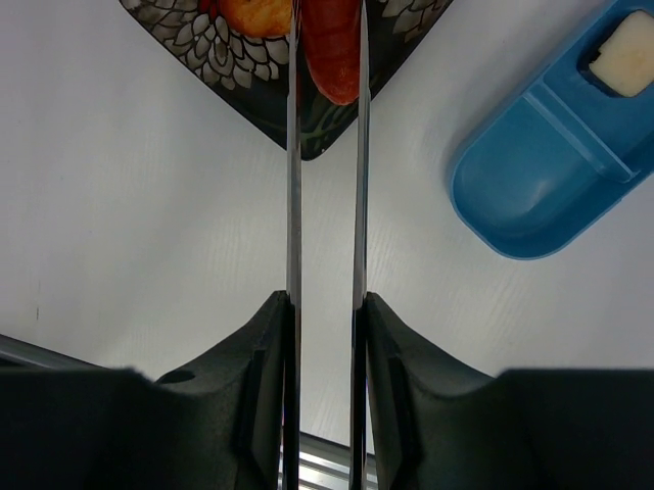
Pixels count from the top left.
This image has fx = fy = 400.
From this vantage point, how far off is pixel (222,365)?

roughly 0.082 m

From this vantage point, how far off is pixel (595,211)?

roughly 0.278 m

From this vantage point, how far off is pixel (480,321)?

roughly 0.355 m

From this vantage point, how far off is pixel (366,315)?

roughly 0.135 m

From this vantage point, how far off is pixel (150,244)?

roughly 0.373 m

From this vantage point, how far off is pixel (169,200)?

roughly 0.356 m

